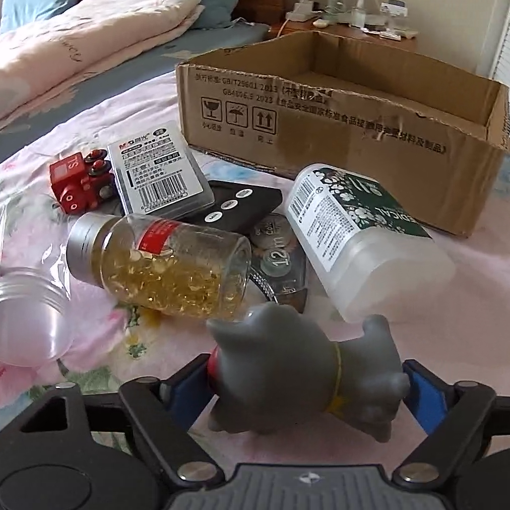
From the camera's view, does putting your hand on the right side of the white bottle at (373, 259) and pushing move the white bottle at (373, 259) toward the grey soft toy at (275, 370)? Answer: yes
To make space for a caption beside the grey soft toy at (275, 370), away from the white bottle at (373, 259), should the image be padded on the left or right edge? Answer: left
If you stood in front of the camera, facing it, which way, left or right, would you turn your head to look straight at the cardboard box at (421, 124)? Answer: left
